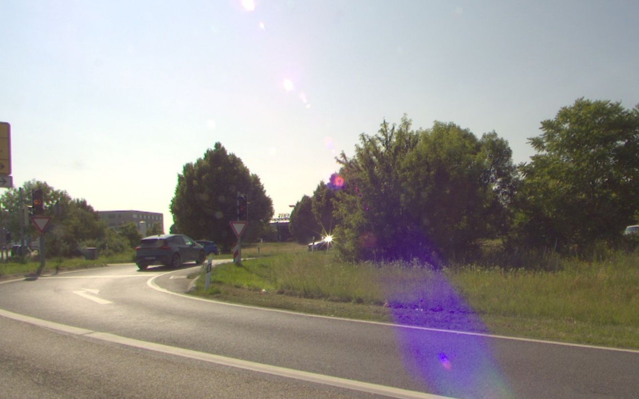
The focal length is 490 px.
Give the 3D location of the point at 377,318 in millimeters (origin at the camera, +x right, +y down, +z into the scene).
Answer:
(1135, 2241, 9462)

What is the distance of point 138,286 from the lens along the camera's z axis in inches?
647

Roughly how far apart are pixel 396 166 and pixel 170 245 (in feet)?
37.1

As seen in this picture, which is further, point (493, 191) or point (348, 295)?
point (493, 191)

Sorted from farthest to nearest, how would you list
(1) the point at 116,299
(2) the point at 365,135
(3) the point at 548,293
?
(2) the point at 365,135
(1) the point at 116,299
(3) the point at 548,293

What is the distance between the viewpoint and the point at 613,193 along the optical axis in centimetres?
2827

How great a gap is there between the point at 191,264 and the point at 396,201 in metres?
10.7

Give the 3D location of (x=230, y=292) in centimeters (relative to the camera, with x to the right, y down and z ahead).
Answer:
(-251, 258, 1451)

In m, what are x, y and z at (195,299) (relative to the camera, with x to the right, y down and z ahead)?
(-3.18, 2.52, 13.28)

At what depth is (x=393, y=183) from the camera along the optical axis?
2389 cm

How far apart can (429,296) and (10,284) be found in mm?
14164

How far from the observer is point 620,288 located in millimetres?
10884

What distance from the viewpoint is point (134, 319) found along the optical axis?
9956mm

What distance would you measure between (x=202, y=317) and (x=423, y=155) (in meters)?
14.7

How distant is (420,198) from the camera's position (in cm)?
2220

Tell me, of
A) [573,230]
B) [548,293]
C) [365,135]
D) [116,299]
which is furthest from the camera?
[573,230]

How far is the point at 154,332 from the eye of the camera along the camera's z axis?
8462 mm

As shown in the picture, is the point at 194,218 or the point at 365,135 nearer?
the point at 365,135

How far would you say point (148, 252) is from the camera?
76.4 ft

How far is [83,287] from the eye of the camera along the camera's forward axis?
53.8ft

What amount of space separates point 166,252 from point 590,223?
22.9 meters

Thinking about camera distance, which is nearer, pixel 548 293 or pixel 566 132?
pixel 548 293

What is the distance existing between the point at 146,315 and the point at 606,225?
2712 centimetres
